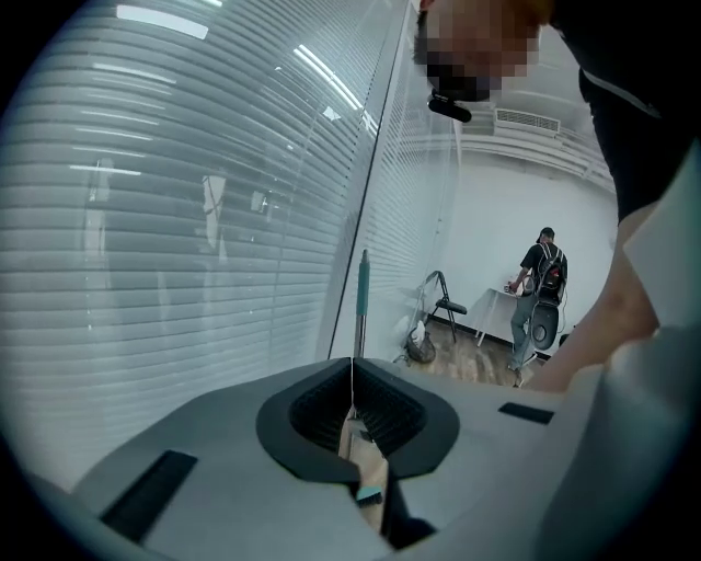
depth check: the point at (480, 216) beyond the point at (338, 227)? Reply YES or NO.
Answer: YES
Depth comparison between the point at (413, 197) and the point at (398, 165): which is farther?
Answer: the point at (413, 197)
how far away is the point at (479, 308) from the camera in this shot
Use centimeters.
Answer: ~183.7 cm
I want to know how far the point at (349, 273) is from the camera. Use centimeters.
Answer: ~40.6 cm
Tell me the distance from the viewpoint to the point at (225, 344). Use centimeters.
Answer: ~19.8 cm
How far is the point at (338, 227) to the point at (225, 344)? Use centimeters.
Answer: ~29.5 cm
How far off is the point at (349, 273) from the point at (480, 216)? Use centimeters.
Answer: ~231.8 cm
